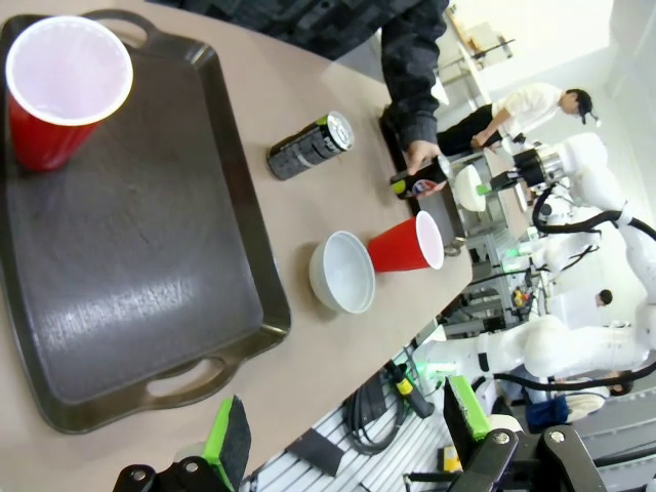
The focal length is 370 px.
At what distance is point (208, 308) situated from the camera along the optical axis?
0.371 meters

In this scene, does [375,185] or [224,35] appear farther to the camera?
[375,185]

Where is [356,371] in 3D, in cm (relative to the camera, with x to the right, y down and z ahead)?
(5.3, 17.5, 53.3)

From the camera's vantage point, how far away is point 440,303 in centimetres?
82.9

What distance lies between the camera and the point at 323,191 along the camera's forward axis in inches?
22.69

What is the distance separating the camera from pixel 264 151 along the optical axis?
493 millimetres

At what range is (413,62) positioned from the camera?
2.259ft

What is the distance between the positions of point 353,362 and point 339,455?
0.255 metres

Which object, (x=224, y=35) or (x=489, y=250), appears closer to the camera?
(x=224, y=35)

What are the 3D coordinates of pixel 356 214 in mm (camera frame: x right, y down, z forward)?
(61, -67, 634)

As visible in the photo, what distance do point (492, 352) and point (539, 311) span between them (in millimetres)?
2494

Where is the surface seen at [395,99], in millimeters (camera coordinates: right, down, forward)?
(164, -338, 759)

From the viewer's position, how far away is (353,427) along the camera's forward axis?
71.7cm

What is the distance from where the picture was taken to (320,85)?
654 mm

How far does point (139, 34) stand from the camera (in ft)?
1.164

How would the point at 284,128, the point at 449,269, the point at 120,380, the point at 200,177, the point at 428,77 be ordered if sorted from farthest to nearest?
1. the point at 449,269
2. the point at 428,77
3. the point at 284,128
4. the point at 200,177
5. the point at 120,380

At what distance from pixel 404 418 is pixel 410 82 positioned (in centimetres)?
80.5

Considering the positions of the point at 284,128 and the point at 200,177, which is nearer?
the point at 200,177

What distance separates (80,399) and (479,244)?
2.931m

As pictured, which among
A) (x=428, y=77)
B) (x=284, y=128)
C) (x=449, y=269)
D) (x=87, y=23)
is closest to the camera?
(x=87, y=23)

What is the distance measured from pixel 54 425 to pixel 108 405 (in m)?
0.053

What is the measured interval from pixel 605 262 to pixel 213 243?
15.066 ft

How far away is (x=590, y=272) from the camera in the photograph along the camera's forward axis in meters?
3.546
